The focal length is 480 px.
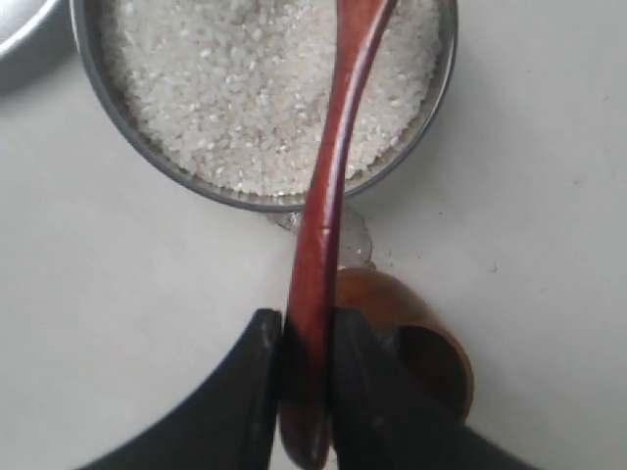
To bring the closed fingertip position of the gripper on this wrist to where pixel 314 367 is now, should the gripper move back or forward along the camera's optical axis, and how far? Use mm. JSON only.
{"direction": "back", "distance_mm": 18}

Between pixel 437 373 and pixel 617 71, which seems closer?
pixel 437 373

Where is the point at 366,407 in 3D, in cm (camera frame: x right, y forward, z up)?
(0.8, 7.5, -3.0)

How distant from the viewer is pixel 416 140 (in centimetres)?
19.3

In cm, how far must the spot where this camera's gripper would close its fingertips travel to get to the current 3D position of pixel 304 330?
1.8

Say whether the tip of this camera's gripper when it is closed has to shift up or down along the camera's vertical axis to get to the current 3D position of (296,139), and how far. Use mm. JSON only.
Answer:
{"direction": "up", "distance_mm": 63}

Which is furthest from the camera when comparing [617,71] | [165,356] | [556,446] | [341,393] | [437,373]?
[556,446]

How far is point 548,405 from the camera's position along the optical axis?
312 millimetres

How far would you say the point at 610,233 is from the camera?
0.302 m

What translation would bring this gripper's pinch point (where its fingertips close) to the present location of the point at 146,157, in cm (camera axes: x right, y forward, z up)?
(-5.8, 5.0, 5.2)

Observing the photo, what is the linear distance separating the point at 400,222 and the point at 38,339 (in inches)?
7.51

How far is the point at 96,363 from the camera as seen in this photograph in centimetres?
24.0

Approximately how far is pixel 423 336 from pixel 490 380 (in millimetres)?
99

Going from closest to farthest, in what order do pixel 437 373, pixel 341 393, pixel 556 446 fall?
pixel 341 393 < pixel 437 373 < pixel 556 446

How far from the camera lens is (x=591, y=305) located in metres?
0.307

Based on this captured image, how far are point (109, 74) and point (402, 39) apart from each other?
11.2 cm

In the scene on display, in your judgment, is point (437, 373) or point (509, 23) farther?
point (509, 23)

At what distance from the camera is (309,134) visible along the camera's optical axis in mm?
198

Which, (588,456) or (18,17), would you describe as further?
(588,456)

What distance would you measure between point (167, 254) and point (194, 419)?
0.178 meters

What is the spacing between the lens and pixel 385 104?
7.84 inches

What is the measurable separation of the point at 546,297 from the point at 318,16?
22.0 centimetres

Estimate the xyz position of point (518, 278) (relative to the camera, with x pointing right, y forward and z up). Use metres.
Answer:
(0.124, 0.291, -0.038)

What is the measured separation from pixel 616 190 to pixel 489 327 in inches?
4.53

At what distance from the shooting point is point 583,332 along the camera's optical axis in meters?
0.309

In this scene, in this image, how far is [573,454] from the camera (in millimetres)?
324

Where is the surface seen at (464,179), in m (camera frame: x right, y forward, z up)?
(0.086, 0.273, 0.020)
